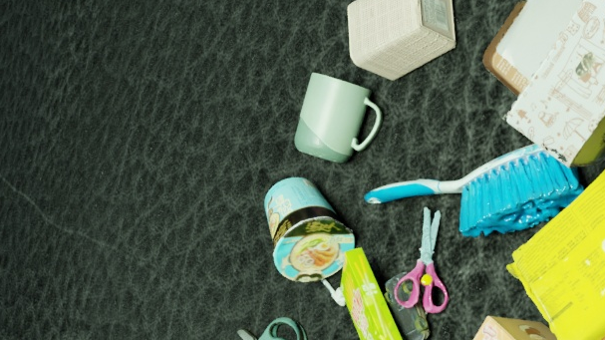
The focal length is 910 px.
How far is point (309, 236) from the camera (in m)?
1.192
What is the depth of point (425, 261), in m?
1.101
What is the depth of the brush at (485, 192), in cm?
106.2
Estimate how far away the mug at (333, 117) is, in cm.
123.9
